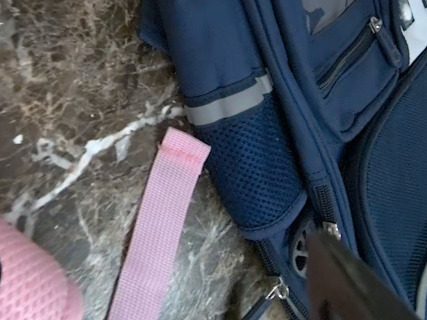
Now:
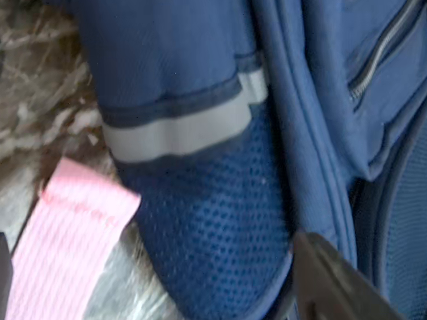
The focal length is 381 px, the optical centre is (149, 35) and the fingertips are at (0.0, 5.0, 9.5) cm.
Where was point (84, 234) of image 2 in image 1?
[183, 168]
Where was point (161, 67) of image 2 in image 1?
[216, 73]
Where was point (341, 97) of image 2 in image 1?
[313, 89]
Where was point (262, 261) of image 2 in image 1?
[284, 189]
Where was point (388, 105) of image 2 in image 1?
[355, 101]
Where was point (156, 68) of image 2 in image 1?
[213, 74]
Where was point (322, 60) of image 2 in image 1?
[298, 69]
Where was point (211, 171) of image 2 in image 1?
[245, 127]
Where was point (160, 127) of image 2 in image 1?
[217, 103]
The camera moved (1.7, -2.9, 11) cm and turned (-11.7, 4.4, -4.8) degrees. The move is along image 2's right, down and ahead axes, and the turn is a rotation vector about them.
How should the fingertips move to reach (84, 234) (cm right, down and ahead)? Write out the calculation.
Match in image 1: (183, 168)
Lens distortion: small
Without the rotation = (183, 168) rotated by (11.7, -4.4, 4.8) degrees = (145, 86)
Parallax in y = 86 - 234 = -148 px
Pixels from centre = 86 - 35 = 51 px
Depth = (focal length * move down - pixels from centre * move ahead) / parallax = (381 * (-2.9) - 51 * 11) / (-148) = (-1104.9 - 561) / (-148) = -1665.9 / (-148) = 11.3 cm
Right of the camera ≈ -1.9 cm
Down from the camera ≈ 5.5 cm
From the fingertips = (right, down, depth) - fingertips = (-1.9, 5.5, 11.3) - (0.0, 5.0, 9.5) = (-1.9, 0.5, 1.8) cm
Between the fingers? maybe
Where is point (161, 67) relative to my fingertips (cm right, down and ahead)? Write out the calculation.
Match in image 1: (216, 73)
Lens distortion: small
Without the rotation = (216, 73) rotated by (11.7, -4.4, 4.8) degrees = (186, -1)
Parallax in y = -1 - 67 = -68 px
Pixels from centre = -1 - 35 = -36 px
Depth = (focal length * move down - pixels from centre * move ahead) / parallax = (381 * (-2.9) - (-36) * 11) / (-68) = (-1104.9 - (-396)) / (-68) = -708.9 / (-68) = 10.4 cm
Right of the camera = (x - centre x) * depth / focal length = (161 - 149) * 10.4 / 381 = 0.3 cm
Down from the camera = (y - centre y) * depth / focal length = (67 - 35) * 10.4 / 381 = 0.9 cm
From the fingertips = (right, down, depth) - fingertips = (0.3, 0.9, 10.4) - (0.0, 5.0, 9.5) = (0.3, -4.1, 0.9) cm
Between the fingers? no
